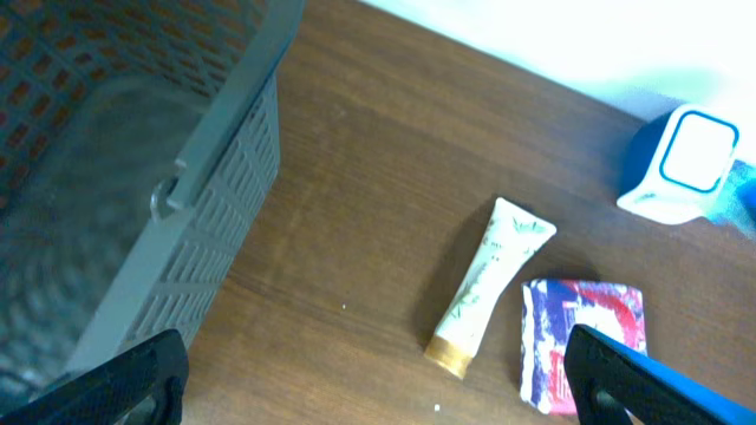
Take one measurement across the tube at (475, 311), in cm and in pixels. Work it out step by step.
True size ≈ 20.9 cm
Edge pixels: (446, 370), (527, 212)
Size in the image = sqrt((527 - 446)^2 + (370 - 212)^2) = 178 px
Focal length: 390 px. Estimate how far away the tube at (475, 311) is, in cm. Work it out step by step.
Distance from the camera = focal length * true size / size in the image = 390 * 20.9 / 178 = 45.8 cm
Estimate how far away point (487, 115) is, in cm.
51.9
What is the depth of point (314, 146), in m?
0.486
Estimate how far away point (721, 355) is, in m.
0.473
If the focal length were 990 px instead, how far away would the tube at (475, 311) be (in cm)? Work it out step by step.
Distance from the camera = focal length * true size / size in the image = 990 * 20.9 / 178 = 116.2 cm
